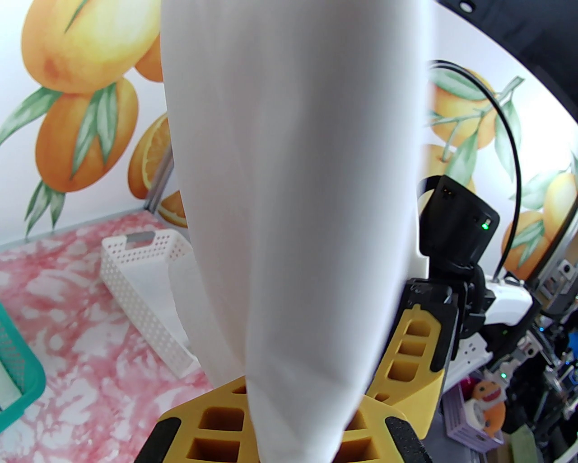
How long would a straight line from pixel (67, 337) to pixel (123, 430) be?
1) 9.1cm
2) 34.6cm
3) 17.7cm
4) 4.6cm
3)
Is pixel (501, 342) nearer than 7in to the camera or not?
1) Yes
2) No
2)
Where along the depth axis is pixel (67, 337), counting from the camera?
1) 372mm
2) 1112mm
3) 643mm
1)
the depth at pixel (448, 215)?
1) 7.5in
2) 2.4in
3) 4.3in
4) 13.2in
1)
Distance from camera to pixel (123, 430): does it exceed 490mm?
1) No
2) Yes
1)
